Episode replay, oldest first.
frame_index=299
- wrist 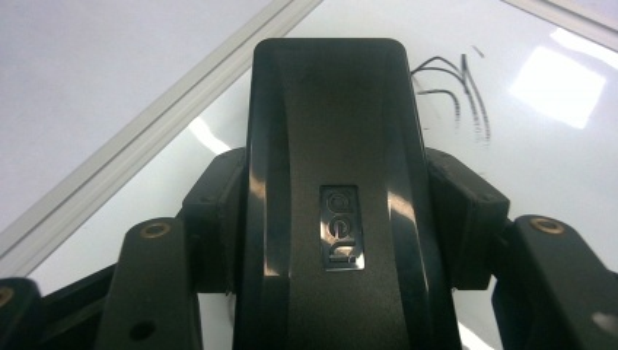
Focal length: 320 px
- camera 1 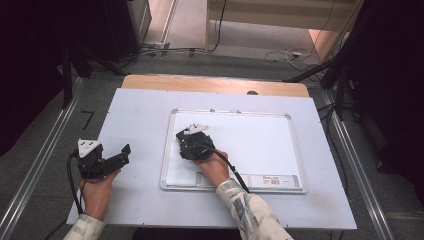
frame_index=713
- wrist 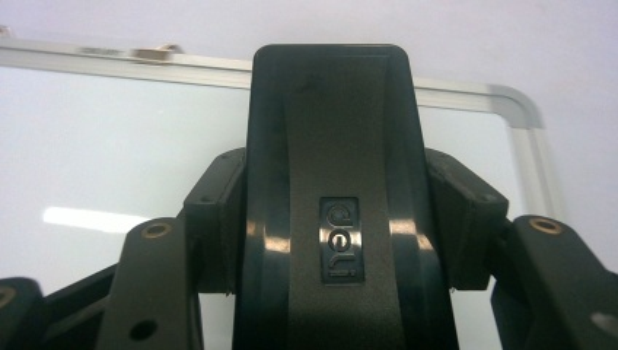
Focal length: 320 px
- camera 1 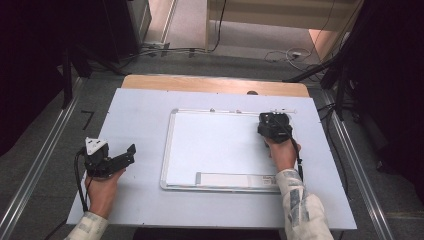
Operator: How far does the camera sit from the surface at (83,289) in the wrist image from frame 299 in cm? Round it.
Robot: Estimated at 6 centimeters.
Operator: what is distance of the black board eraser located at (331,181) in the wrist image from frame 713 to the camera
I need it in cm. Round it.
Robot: Roughly 8 centimeters from the viewpoint.
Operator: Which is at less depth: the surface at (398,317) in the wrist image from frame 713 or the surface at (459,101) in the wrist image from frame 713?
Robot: The surface at (398,317) in the wrist image from frame 713 sits closer.
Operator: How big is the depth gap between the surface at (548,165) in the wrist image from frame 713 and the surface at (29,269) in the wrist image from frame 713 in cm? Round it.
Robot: About 4 centimeters.
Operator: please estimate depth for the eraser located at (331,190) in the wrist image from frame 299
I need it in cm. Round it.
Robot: It's roughly 8 centimeters from the lens.
